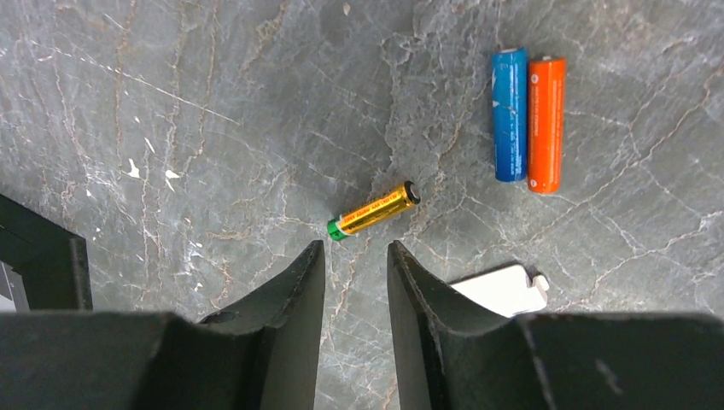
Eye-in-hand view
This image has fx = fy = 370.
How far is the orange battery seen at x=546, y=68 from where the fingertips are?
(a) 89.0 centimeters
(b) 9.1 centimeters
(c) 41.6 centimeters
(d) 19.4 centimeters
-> b
